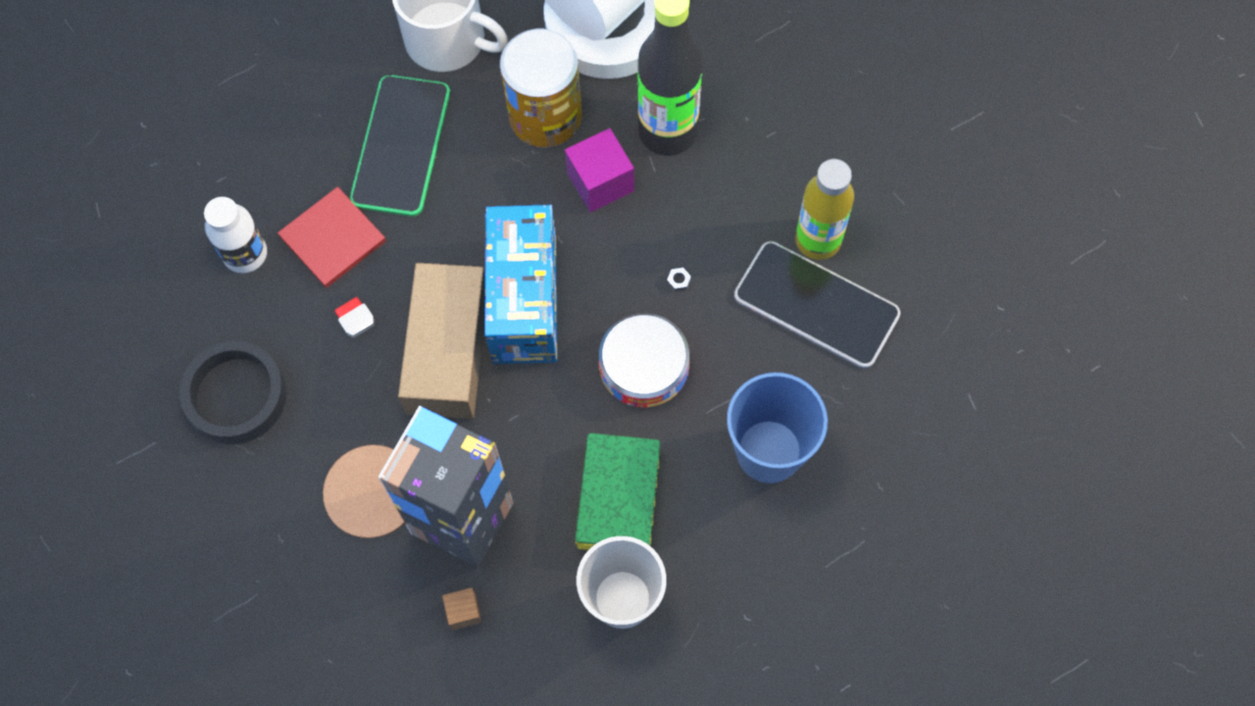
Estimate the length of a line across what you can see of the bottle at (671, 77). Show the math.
True size ≈ 5.7 cm
Edge pixels: (638, 77), (700, 77)
Apparent size = 700 − 638 = 62 px
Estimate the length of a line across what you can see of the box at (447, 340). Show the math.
True size ≈ 7.1 cm
Edge pixels: (406, 336), (482, 344)
Apparent size = √((482 − 406)² + (344 − 336)²) = 76 px
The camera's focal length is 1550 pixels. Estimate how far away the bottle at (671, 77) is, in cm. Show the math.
Distance = focal length × true size / apparent size = 1550 × 5.7 / 62 = 142.5 cm
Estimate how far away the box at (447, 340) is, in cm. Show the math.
Distance = focal length × true size / apparent size = 1550 × 7.1 / 76 = 144.8 cm
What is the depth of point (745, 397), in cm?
139.4
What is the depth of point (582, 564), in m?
1.336
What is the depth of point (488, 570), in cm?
141.7
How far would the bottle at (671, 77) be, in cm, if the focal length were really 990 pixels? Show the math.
Distance = focal length × true size / apparent size = 990 × 5.7 / 62 = 91.0 cm
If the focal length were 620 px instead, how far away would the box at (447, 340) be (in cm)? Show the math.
Distance = focal length × true size / apparent size = 620 × 7.1 / 76 = 57.9 cm
